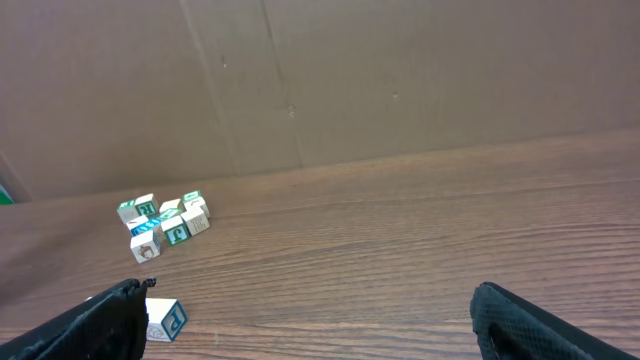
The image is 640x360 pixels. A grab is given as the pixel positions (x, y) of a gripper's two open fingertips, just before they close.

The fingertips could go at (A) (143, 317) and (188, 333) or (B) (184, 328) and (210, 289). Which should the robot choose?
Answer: A

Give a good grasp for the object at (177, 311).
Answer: [[151, 347], [186, 304]]

